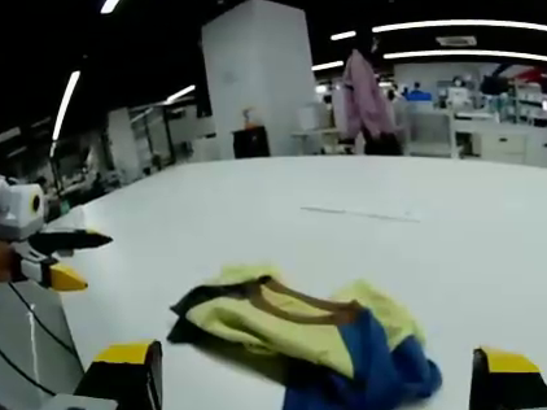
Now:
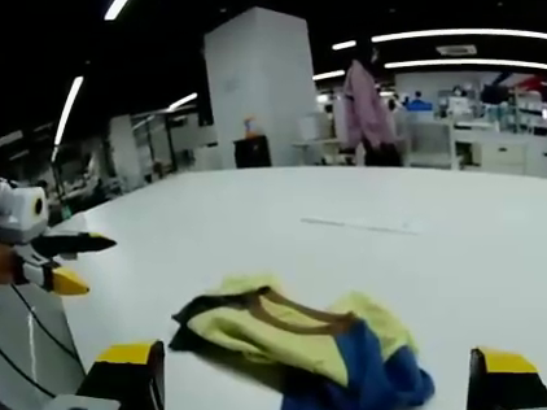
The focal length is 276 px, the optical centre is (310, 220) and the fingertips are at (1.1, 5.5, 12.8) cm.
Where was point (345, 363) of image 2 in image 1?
[350, 354]
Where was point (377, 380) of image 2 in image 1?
[384, 371]
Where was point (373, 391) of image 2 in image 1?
[380, 382]
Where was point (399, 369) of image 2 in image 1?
[406, 359]
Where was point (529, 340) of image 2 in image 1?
[535, 330]
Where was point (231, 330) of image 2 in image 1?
[231, 320]
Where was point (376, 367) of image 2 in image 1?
[382, 357]
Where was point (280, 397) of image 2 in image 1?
[283, 390]
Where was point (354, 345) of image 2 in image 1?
[359, 335]
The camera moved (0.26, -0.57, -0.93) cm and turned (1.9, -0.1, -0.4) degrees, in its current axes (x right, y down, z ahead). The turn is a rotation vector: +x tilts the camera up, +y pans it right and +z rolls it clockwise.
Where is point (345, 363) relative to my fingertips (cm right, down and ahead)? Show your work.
In image 1: (350, 354)
Lens distortion: too large to triangulate
Depth by eye ≈ 22.3 cm
Right of the camera ≈ 3.2 cm
Down from the camera ≈ 12.8 cm
Offset = (right, down, depth) − fingertips = (3.2, 12.8, 22.3) − (1.1, 5.5, 12.8) = (2.1, 7.3, 9.5) cm
Between the fingers? no
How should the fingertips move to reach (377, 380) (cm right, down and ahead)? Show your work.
In image 1: (384, 371)
Lens distortion: too large to triangulate
Depth by eye ≈ 19.3 cm
Right of the camera ≈ 5.5 cm
Down from the camera ≈ 13.0 cm
Offset = (right, down, depth) − fingertips = (5.5, 13.0, 19.3) − (1.1, 5.5, 12.8) = (4.4, 7.5, 6.5) cm
Between the fingers? no
